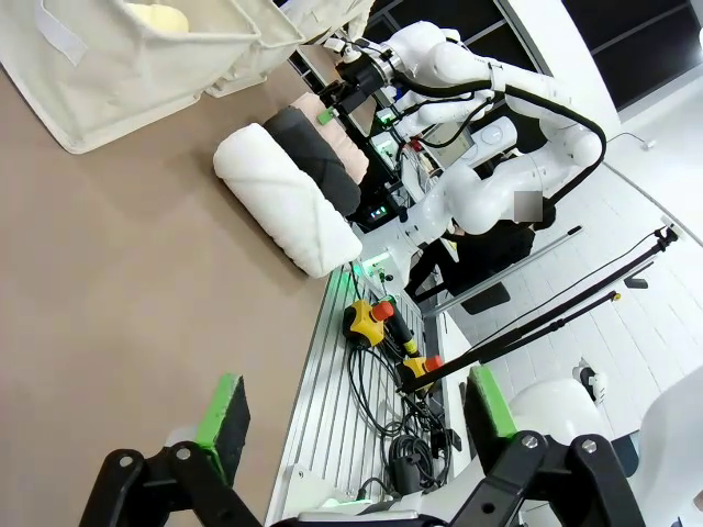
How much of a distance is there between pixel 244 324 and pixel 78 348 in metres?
0.178

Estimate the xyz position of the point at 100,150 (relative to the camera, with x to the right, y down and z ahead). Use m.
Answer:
(-0.240, -0.114, 0.317)

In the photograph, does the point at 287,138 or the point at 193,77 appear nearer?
the point at 193,77

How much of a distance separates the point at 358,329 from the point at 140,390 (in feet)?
1.945

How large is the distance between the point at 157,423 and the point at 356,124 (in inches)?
75.02

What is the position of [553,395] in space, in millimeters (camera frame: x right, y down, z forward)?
(204, 128, 354)

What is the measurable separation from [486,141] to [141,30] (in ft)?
13.743

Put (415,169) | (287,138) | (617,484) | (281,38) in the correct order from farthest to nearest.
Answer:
(415,169) → (281,38) → (287,138) → (617,484)

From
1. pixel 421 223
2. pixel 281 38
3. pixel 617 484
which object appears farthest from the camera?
pixel 421 223

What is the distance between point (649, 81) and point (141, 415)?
4.990m

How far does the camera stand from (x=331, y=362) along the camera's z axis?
73.3cm

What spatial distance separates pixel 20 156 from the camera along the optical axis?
0.764 feet

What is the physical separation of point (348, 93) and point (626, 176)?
3.152 meters

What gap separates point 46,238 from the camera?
0.769 feet

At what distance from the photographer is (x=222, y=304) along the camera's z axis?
0.370m

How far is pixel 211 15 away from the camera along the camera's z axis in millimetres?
449

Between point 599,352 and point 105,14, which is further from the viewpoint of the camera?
point 599,352

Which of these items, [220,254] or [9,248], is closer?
[9,248]

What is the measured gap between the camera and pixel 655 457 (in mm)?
250

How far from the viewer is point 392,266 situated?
1059 millimetres

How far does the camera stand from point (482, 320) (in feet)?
8.977

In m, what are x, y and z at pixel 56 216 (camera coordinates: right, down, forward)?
(-0.229, -0.041, 0.249)

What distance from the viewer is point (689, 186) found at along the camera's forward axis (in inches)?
84.39
